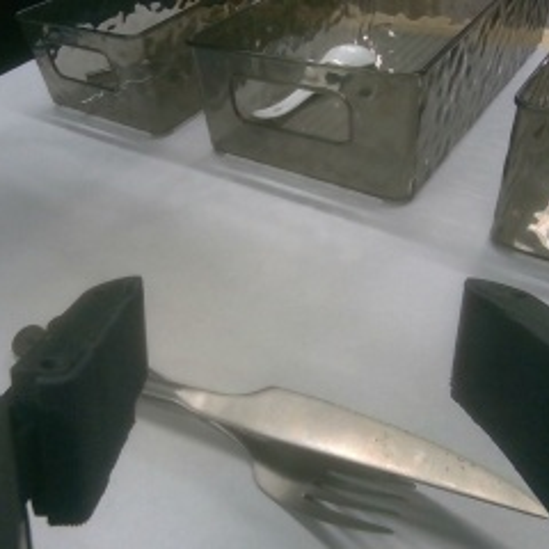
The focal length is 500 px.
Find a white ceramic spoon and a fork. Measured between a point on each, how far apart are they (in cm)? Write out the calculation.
White ceramic spoon: at (348, 53), depth ≈ 40.0 cm
Fork: at (339, 463), depth ≈ 18.3 cm
Offset in the image plane ≈ 25.2 cm
Depth offset = 40.0 − 18.3 = 21.7 cm
Total distance = √(offset in the image plane² + depth offset²) = √(25.2² + 21.7²) = 33.3 cm
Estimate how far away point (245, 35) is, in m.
0.346
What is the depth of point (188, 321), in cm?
24.6
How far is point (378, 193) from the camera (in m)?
0.288
